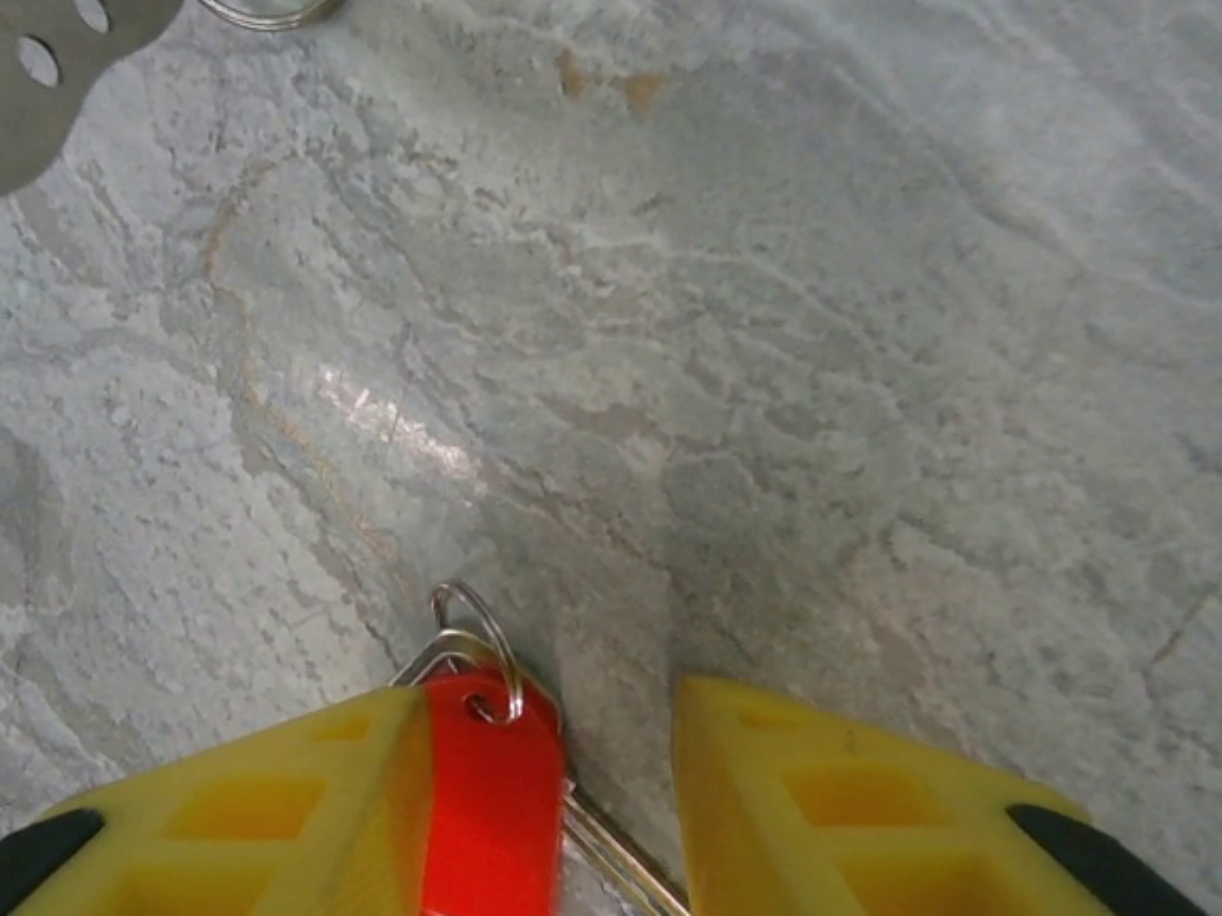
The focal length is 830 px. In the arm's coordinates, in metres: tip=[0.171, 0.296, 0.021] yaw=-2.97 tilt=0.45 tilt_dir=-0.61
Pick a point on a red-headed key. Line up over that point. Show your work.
Red-headed key: pixel (494, 789)
Spot straight below the gripper: (571, 695)
Gap right in the picture ~ -0.006 m
Gap up in the picture ~ -0.008 m
Picture right, in the arm's axes = (cos(yaw), sin(yaw)) = (cos(-2.97), sin(-2.97)) = (-0.985, -0.171)
Picture up, in the arm's axes = (-sin(yaw), cos(yaw)) = (0.171, -0.985)
Move = gap right * picture right + gap up * picture up = -0.006 * (-0.985, -0.171) + (-0.008) * (0.171, -0.985) = (0.005, 0.009) m
Goal = tip + move = (0.171, 0.296) + (0.005, 0.009) = (0.176, 0.305) m
Length of the move = sqrt(0.005**2 + 0.009**2) = 0.010 m
Lined up before the move (within 0.02 m)? 0.010 < 0.02, so yes
